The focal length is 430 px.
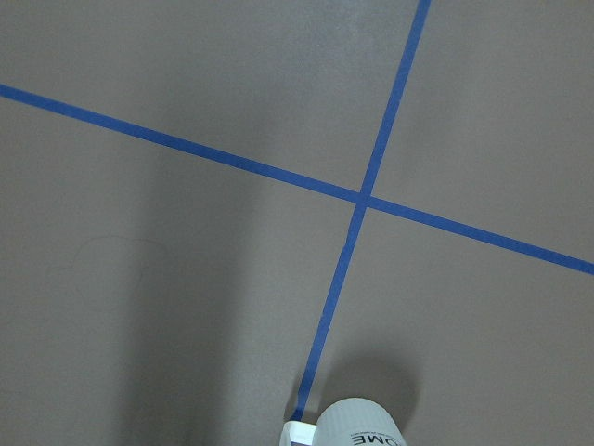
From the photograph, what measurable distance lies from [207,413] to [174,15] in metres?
0.351

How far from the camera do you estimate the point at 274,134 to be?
0.377 m

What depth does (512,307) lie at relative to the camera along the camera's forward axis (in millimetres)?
386

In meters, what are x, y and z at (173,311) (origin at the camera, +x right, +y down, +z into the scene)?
(-0.111, 0.080, 0.381)

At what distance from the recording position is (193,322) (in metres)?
0.381

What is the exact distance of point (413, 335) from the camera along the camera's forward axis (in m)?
0.385

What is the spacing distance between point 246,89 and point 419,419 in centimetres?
33.3

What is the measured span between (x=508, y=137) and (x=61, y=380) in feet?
1.483

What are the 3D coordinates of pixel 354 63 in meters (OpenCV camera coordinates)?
(0.049, -0.138, 0.376)

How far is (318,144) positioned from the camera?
378 millimetres

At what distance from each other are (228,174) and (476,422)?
12.44 inches

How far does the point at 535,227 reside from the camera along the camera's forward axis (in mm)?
383

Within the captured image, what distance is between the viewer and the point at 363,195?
38.0 centimetres

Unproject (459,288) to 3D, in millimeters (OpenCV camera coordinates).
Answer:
(145, 60, 384)

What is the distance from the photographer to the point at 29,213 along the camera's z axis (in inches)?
14.80

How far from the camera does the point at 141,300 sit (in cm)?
38.0

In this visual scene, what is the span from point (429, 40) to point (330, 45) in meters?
0.087

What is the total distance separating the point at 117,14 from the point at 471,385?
45.4 centimetres
